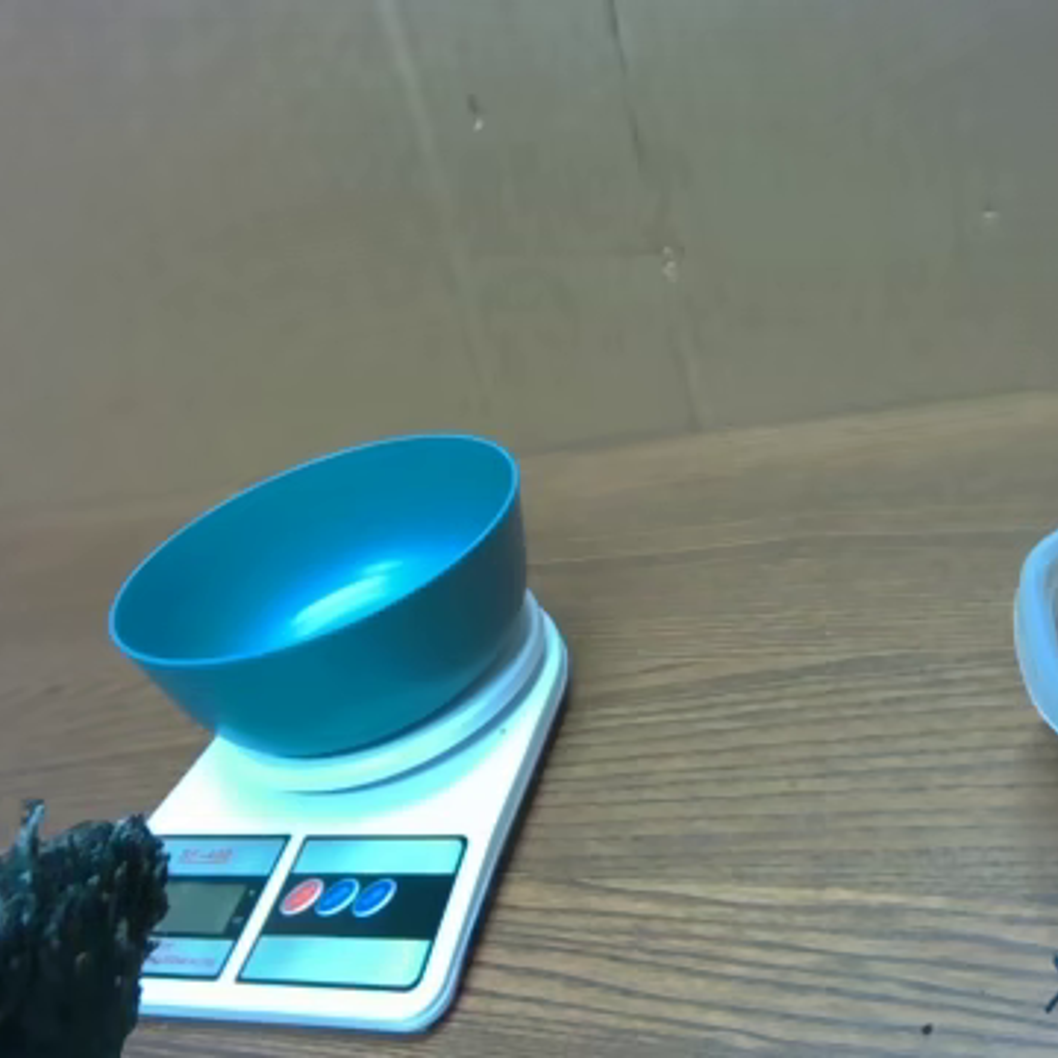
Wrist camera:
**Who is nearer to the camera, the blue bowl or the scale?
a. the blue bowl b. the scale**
b. the scale

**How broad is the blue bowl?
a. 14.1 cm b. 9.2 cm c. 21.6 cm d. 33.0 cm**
a. 14.1 cm

